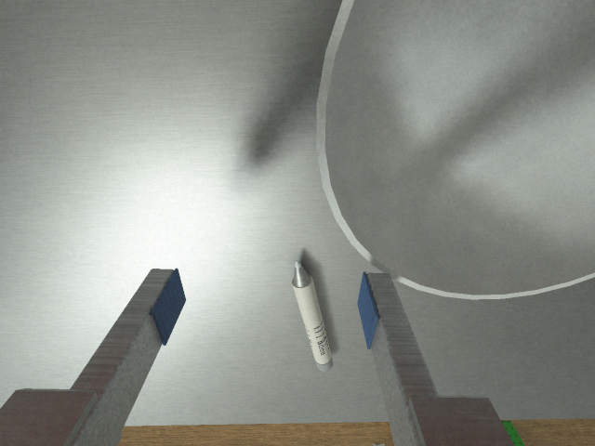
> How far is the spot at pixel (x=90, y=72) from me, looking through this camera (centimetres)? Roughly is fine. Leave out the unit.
13
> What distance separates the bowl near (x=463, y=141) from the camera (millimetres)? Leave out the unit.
142
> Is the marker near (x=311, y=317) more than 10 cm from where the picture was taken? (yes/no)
Yes
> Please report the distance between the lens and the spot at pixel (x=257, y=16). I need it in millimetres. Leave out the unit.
118
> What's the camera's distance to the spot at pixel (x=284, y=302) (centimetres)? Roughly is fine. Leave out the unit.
21
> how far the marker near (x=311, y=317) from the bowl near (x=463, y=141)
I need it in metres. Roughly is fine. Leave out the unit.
0.14
